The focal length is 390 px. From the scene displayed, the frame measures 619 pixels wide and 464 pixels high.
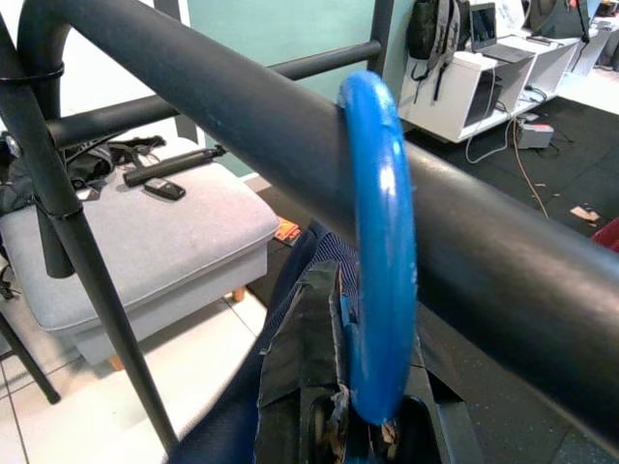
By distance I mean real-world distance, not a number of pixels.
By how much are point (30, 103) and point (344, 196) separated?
7.09 inches

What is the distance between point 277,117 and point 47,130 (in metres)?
0.17

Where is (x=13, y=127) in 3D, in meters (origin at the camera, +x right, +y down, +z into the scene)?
(-0.141, -0.048, 0.186)

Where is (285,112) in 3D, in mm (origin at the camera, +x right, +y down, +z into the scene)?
(-6, -26, 89)

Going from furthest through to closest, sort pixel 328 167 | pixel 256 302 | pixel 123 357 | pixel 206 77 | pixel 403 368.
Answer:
pixel 256 302 → pixel 123 357 → pixel 206 77 → pixel 328 167 → pixel 403 368

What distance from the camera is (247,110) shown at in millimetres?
95

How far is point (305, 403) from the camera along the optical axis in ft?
0.20

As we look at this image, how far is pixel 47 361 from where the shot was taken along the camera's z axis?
3.233 feet

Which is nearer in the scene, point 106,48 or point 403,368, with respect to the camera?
point 403,368

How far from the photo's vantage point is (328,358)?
6.9 centimetres

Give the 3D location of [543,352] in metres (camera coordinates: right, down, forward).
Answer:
(0.039, 0.021, 0.065)

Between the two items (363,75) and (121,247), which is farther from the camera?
(121,247)

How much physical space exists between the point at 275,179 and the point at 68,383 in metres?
1.10

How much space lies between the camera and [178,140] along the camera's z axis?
3.803 ft

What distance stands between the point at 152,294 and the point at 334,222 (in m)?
0.78

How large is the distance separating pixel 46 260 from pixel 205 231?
0.61m

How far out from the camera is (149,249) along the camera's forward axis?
31.87 inches

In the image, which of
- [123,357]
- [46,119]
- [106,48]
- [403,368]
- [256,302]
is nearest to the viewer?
[403,368]

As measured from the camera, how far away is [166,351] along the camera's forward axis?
1.02 metres

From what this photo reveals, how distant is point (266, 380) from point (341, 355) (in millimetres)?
14

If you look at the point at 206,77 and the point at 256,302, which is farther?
the point at 256,302

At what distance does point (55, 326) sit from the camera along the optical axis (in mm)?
690

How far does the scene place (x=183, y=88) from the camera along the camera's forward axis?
0.11m
